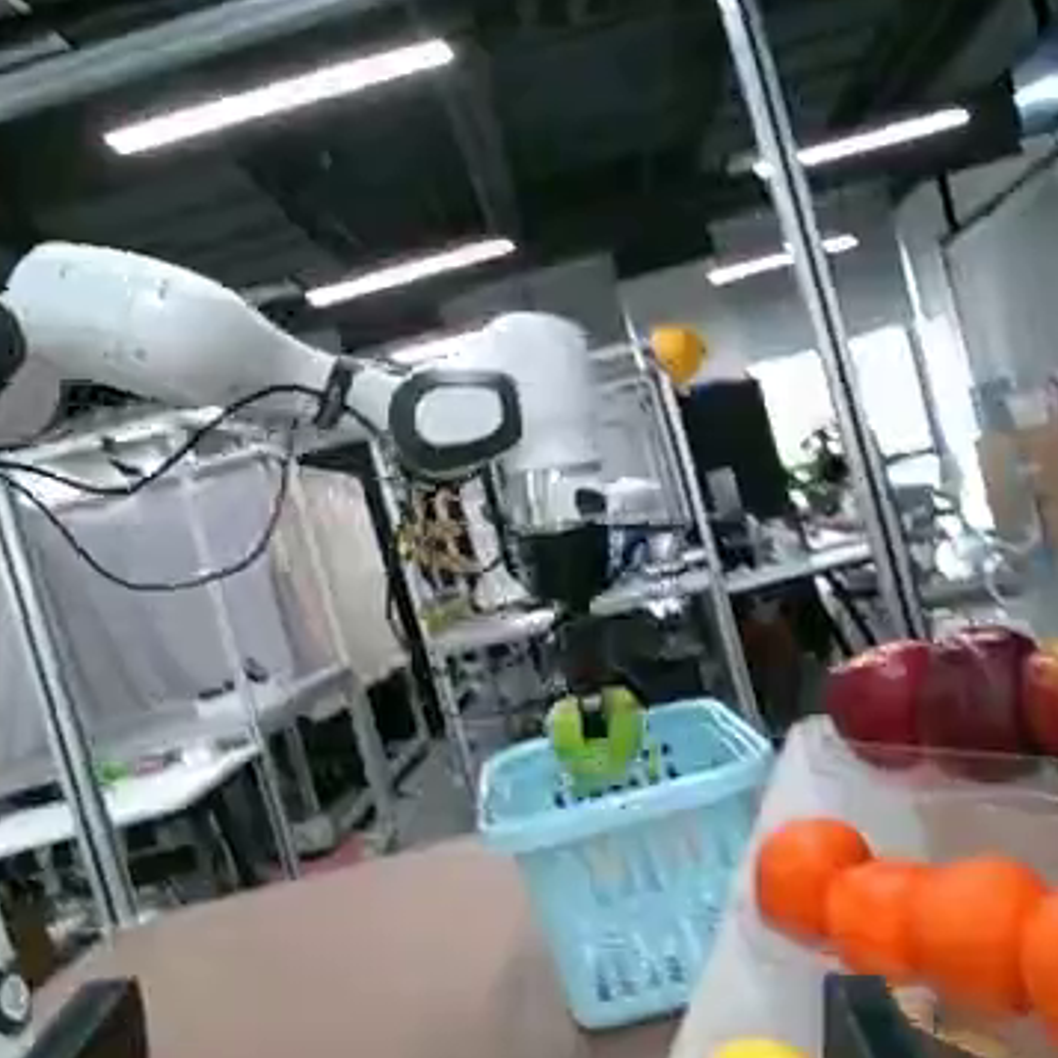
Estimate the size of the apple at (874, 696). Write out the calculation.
Physical span ≈ 7.0 cm
Edges: (866, 760), (881, 646)
Span in pixels = √((881 − 866)² + (760 − 646)²) = 115 px
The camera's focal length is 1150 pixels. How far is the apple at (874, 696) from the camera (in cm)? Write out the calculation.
Depth = focal length × physical span / span in pixels = 1150 × 7.0 / 115 = 70.0 cm
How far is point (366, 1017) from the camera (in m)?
1.045
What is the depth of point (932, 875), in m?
0.606
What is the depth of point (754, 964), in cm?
74.1
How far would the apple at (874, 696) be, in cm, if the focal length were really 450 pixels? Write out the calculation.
Depth = focal length × physical span / span in pixels = 450 × 7.0 / 115 = 27.4 cm
